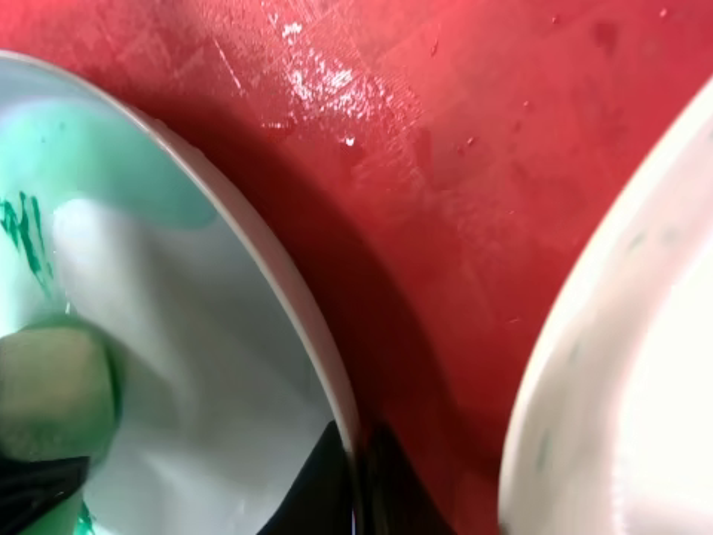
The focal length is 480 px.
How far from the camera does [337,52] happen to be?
86 millimetres

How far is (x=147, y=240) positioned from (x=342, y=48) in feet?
0.203

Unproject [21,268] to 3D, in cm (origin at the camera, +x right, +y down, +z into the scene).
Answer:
(-9.7, 0.0, 13.8)

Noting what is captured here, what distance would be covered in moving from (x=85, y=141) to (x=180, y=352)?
5.5 centimetres

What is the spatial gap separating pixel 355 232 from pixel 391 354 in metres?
0.025

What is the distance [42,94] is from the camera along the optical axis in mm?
117

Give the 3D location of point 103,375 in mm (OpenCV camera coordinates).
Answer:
(-65, 28, 124)

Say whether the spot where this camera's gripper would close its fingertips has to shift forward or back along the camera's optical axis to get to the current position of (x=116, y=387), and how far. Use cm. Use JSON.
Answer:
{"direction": "forward", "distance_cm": 3.4}

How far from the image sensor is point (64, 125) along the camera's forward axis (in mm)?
116

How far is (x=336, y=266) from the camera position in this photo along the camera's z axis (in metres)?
0.097

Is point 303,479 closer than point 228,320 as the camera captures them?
Yes

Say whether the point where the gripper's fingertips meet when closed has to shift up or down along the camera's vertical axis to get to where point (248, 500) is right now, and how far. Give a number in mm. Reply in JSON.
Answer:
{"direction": "down", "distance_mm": 22}

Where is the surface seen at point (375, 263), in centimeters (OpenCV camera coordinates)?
(0.4, -0.1, 9.3)

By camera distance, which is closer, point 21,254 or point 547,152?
point 547,152

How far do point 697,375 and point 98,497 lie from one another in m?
0.158

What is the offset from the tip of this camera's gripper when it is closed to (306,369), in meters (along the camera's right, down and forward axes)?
(-0.010, -0.013, 0.005)

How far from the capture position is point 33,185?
0.414 feet

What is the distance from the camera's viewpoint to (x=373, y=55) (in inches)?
3.27

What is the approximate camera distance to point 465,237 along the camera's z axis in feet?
0.275

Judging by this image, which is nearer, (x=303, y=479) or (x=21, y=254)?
(x=303, y=479)

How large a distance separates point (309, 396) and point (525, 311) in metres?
0.048

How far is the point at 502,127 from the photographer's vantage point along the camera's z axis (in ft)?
0.251

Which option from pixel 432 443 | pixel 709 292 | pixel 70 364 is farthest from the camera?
pixel 70 364

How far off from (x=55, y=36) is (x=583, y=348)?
13.6 cm

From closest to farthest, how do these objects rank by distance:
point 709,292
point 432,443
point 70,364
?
point 709,292
point 432,443
point 70,364

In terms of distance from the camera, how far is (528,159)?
3.00 inches

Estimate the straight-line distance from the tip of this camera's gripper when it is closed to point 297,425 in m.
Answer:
0.016
